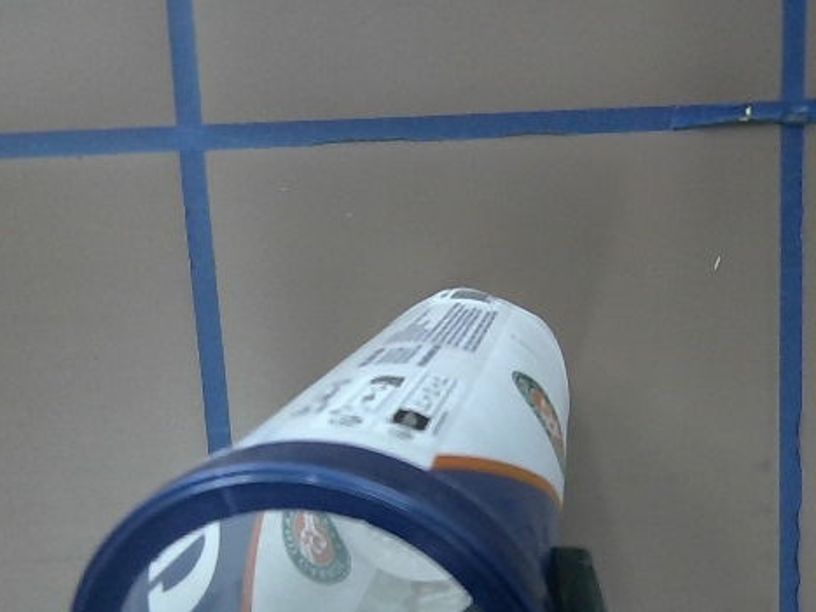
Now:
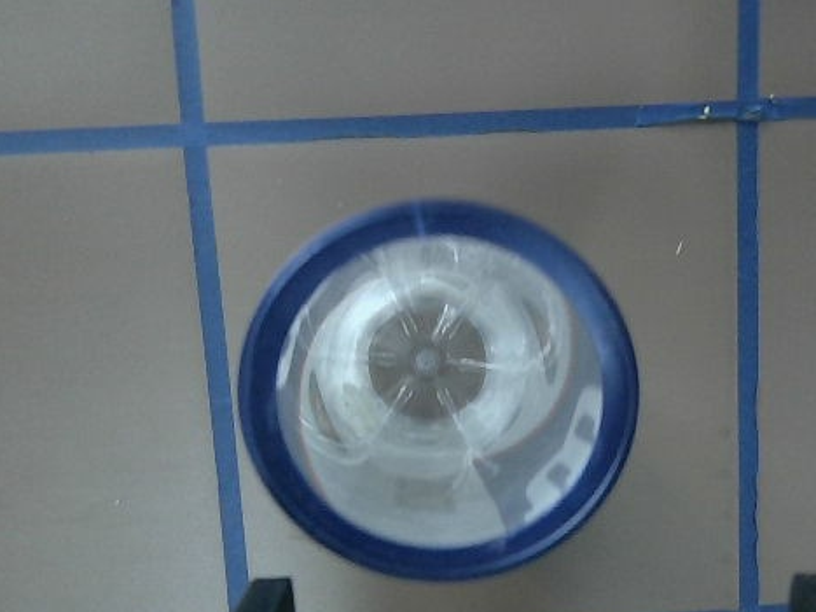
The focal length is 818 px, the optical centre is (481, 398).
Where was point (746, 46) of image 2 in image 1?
[792, 43]
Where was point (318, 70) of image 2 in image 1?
[325, 69]
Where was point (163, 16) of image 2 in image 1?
[156, 10]
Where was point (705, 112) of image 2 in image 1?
[746, 114]
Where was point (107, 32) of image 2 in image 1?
[95, 27]
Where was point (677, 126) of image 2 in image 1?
[716, 130]
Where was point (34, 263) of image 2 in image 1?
[15, 278]
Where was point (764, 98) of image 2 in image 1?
[811, 99]
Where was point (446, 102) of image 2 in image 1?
[464, 103]
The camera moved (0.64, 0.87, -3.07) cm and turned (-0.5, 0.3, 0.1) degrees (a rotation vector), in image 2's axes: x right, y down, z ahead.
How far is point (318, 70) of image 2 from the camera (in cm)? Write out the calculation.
Match in image 1: (325, 69)
Lens distortion: small
Without the rotation = (325, 69) rotated by (0.5, -0.3, -0.1) degrees = (319, 61)
Shift in y = 61 − 70 = -9 px, too small to triangulate
Depth by eye ≈ 35.1 cm
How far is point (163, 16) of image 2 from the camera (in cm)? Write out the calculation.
Match in image 1: (156, 10)
Lens distortion: small
Without the rotation = (156, 10) rotated by (0.5, -0.3, -0.1) degrees = (149, 1)
Shift in y = 1 − 16 = -15 px
Pixels from centre = 1 − 398 = -397 px
Depth = (focal length × move down − pixels from centre × move ahead) ÷ shift = (818 × 0.87 − (-397) × (-3.07)) ÷ (-15) = (711.66 − 1218.79) ÷ (-15) = -507.13 ÷ (-15) = 33.8 cm
